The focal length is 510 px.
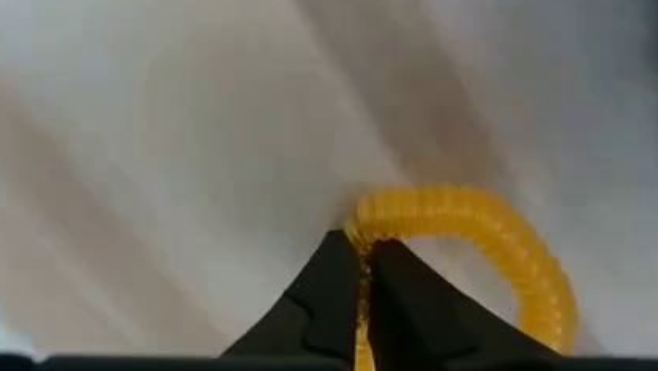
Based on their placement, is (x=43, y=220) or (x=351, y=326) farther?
(x=43, y=220)

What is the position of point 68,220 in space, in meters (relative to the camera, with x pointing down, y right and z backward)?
(0.007, -0.054, -0.104)

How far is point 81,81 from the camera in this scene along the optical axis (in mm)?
94

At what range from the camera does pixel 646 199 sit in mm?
121

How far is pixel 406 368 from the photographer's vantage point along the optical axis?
0.239 ft

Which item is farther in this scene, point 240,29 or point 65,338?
point 65,338

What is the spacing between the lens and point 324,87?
10.0cm

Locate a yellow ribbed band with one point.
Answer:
[499, 247]

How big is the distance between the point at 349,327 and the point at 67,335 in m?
0.081

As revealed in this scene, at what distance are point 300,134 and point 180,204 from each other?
29 mm

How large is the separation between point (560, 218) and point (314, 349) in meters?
0.082

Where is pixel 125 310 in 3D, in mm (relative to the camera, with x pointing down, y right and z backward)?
(28, -46, -114)

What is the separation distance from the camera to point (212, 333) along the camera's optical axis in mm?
119

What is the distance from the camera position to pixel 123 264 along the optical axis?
0.110 meters

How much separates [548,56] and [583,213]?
0.128 ft

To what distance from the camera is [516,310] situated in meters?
0.125

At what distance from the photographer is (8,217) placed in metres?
0.102
